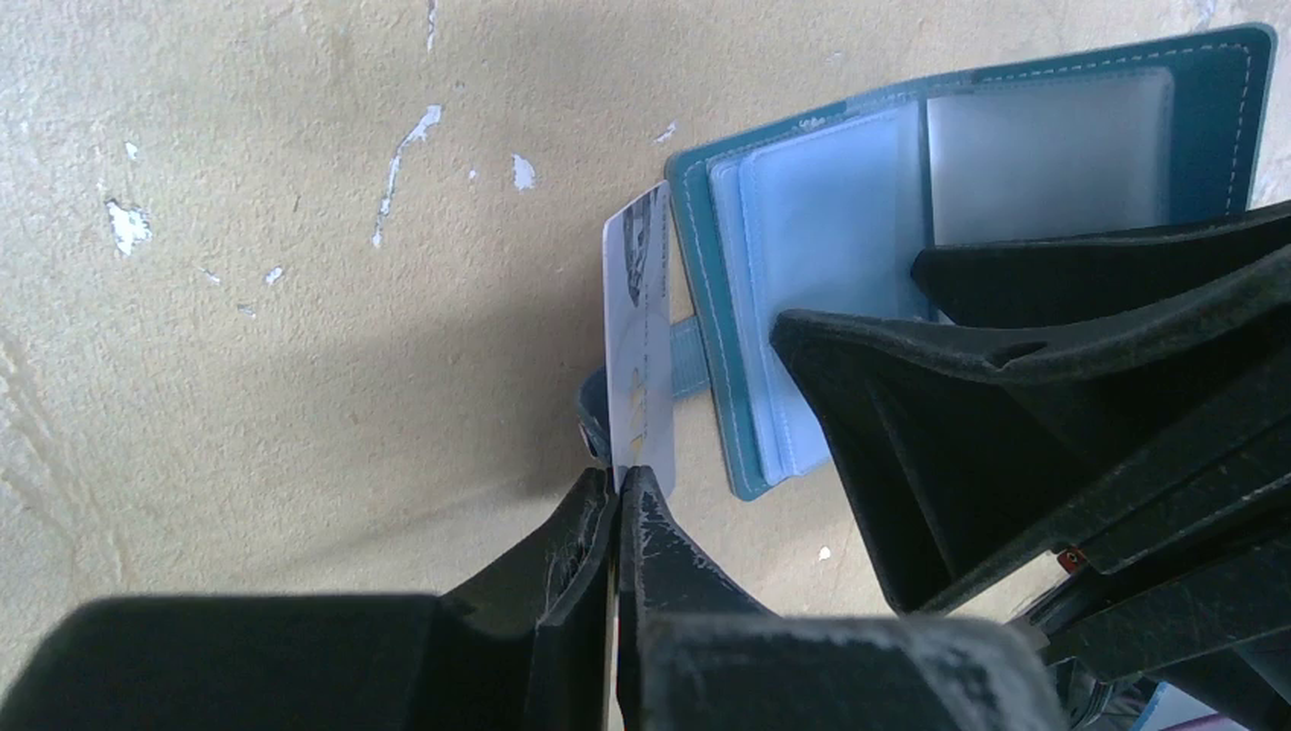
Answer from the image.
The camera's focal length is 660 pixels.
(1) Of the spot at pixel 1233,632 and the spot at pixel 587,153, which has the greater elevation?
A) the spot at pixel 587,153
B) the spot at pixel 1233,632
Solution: B
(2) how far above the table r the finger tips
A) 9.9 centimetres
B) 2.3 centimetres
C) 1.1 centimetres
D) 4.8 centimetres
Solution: B
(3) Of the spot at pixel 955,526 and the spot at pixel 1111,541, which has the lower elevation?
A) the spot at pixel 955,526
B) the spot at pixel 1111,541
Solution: A
